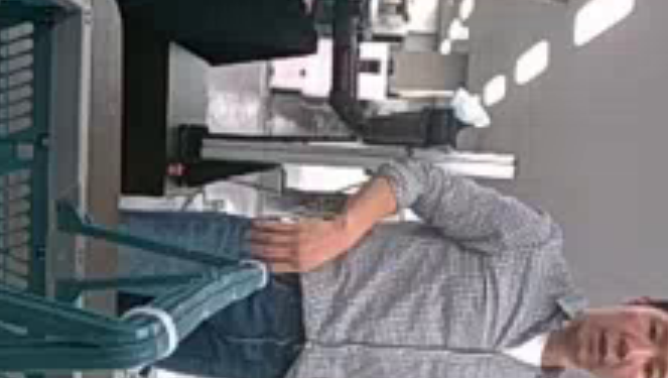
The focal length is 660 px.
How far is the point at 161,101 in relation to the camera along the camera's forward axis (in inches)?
91.03

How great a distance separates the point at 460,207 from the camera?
123.7 cm

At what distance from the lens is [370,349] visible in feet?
4.013

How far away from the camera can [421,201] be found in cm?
123.2

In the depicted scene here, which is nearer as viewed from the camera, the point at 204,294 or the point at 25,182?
the point at 204,294

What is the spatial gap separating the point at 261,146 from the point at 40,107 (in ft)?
6.553

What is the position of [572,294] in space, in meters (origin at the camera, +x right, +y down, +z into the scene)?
(0.473, 0.212, 1.300)

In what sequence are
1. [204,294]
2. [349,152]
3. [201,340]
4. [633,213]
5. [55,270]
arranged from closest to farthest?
[204,294]
[55,270]
[201,340]
[349,152]
[633,213]

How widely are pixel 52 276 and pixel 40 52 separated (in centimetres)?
12.8

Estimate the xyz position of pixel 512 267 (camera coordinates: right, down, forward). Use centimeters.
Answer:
(33.4, 15.0, 123.5)

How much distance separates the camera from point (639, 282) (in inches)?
143.83

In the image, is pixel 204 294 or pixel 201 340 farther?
pixel 201 340

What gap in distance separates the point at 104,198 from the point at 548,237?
2.786ft

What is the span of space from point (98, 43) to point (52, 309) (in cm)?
64.4

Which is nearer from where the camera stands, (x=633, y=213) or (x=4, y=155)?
(x=4, y=155)

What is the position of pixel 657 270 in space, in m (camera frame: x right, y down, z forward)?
(1.719, 0.440, 3.505)

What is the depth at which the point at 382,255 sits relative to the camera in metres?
1.246

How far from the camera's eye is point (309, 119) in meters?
6.211

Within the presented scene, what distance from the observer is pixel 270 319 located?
1.209 meters

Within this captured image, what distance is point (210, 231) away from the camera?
1.255 metres

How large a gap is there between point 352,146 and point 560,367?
3.972ft

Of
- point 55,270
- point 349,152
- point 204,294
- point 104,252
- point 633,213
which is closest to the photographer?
point 204,294
